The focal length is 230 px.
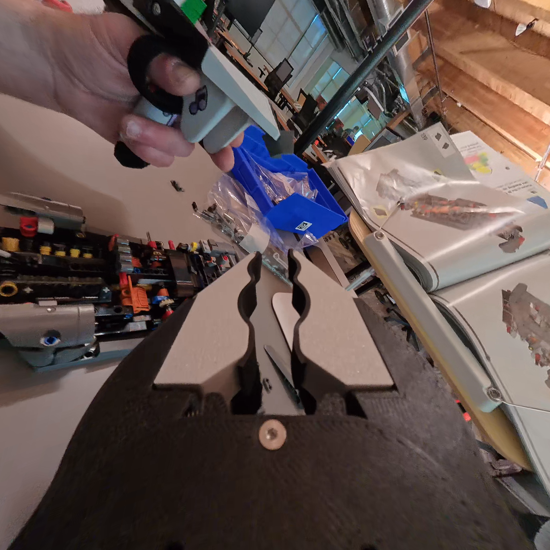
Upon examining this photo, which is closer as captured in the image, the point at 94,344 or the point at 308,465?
the point at 308,465

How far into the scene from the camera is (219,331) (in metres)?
0.079

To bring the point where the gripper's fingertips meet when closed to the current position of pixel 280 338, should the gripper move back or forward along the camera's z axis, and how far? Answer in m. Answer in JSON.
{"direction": "forward", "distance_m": 0.177}

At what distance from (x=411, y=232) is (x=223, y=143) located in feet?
0.791

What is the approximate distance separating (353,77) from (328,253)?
68.0cm

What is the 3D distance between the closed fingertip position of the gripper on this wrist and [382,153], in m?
0.339

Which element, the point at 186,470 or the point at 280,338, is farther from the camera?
the point at 280,338

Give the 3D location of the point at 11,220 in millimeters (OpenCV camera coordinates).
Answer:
(-215, -45, 188)

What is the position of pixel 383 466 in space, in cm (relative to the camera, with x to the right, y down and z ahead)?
(2.1, 3.7, 4.5)

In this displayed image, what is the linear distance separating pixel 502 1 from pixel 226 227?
473.6 cm

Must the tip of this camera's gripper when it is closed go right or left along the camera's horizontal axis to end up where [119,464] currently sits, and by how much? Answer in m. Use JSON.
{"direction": "left", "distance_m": 0.031}

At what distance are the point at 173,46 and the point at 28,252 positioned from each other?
168 mm

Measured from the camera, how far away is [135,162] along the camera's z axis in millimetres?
218

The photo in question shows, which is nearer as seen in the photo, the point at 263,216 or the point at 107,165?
the point at 107,165

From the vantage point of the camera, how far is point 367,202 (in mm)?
334

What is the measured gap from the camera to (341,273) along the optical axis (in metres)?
0.665

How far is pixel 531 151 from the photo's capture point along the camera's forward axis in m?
4.094

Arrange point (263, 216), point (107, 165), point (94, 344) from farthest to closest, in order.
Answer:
point (263, 216), point (107, 165), point (94, 344)

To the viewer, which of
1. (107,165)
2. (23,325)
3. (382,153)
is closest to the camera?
(23,325)

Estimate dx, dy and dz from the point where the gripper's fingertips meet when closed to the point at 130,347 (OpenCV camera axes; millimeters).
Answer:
(-113, 72, 28)

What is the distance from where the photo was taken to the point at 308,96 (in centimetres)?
460.8

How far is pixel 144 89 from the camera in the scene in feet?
0.530

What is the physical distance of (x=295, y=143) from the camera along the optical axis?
0.984 m

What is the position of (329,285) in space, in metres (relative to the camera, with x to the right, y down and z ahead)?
(0.024, 0.005, 0.102)

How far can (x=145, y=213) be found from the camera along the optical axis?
0.290 meters

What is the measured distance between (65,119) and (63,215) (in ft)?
0.707

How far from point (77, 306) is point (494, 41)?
6.126 meters
